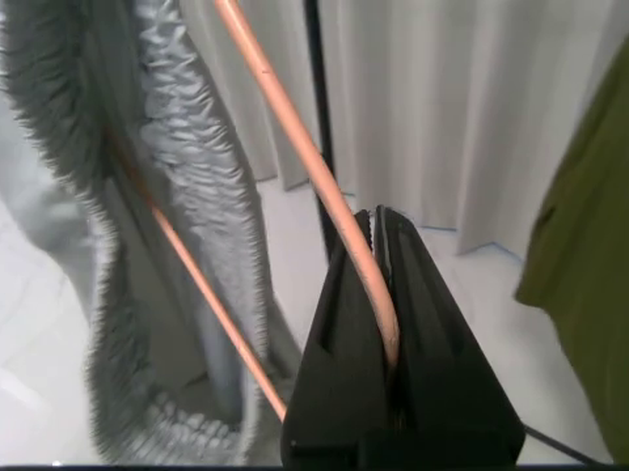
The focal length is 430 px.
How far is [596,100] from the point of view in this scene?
53.9 centimetres

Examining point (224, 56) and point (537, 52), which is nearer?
point (537, 52)

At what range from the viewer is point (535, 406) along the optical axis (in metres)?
1.077

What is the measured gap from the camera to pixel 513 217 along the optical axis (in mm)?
1343

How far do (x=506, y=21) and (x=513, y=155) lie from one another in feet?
1.256

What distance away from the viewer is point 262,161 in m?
1.807

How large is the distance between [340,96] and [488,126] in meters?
0.489

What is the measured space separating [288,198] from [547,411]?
3.947ft

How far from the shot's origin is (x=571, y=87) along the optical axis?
97.4 cm

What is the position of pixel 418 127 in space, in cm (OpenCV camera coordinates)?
(32.8, -34.0, 131.3)

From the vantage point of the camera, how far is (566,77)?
0.968m

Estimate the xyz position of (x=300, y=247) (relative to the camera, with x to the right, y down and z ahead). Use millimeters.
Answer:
(-49, 46, 1596)

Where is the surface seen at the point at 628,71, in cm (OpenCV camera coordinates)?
(38.3, -20.1, 49.0)

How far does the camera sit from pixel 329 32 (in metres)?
1.247

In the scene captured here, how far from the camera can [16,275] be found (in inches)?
65.42

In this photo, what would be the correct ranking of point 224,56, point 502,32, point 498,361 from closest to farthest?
point 502,32, point 498,361, point 224,56

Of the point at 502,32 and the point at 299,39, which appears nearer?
the point at 502,32

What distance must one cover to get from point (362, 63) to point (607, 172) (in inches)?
34.42

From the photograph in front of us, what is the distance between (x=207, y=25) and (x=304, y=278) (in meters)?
0.920

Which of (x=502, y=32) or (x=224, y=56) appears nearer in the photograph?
(x=502, y=32)

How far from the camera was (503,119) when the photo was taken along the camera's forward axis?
3.686 feet

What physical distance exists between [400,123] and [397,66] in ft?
0.633

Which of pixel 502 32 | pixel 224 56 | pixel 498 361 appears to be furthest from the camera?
pixel 224 56
